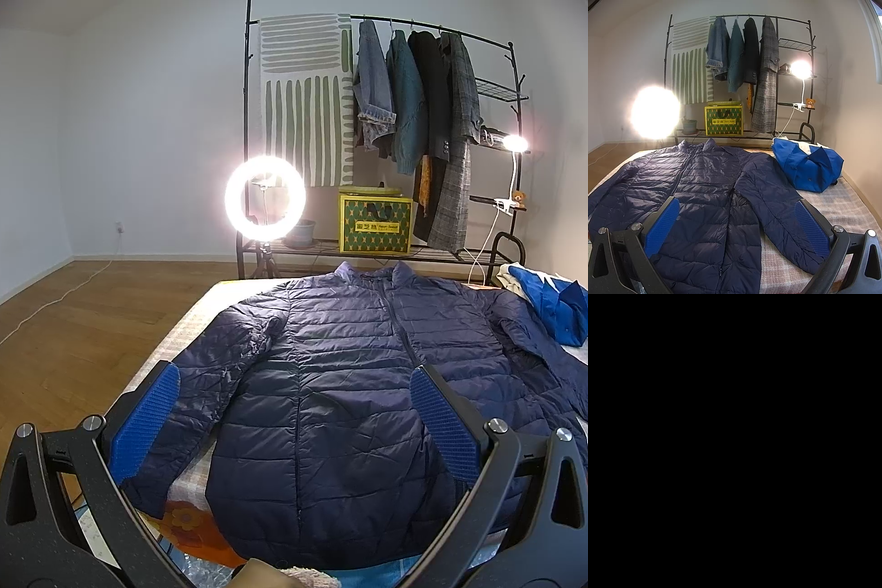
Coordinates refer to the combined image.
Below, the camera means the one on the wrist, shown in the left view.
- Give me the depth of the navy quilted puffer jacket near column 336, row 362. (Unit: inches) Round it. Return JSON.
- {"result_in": 18}
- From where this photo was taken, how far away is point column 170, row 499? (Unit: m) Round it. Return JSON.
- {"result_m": 0.27}
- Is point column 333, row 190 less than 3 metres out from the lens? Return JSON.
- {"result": true}
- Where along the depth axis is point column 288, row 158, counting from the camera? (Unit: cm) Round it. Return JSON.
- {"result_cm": 120}
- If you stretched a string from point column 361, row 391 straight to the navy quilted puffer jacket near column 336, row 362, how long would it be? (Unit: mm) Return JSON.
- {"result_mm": 80}
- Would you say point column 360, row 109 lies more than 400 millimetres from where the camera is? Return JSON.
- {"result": true}
